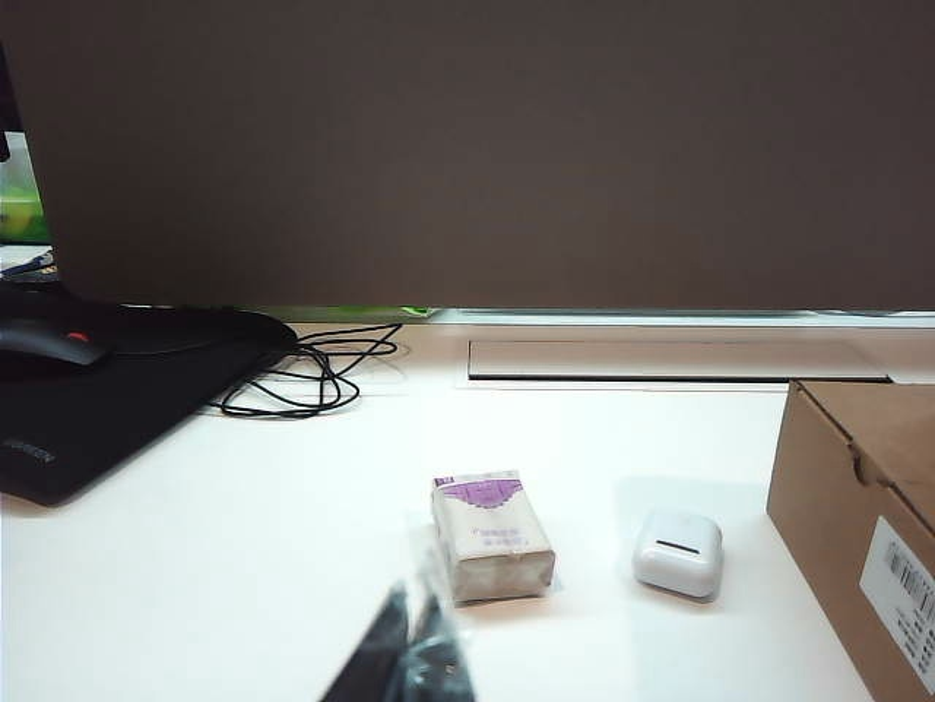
With respect to the fingers, the brown box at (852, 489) is located on the right.
The gripper's remaining advance to be level with the brown box is 7 inches.
